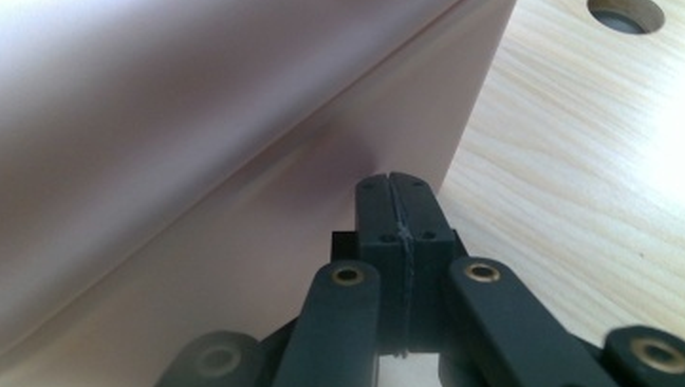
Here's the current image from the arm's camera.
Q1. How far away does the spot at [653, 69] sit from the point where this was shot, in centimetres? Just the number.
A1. 24.0

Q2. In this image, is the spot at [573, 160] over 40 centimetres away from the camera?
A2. no

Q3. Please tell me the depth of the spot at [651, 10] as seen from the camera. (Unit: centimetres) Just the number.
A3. 27.4

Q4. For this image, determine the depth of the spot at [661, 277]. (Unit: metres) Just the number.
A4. 0.177

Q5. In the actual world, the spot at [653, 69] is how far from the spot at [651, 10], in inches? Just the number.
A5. 2.6

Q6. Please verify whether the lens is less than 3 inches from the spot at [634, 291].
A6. no

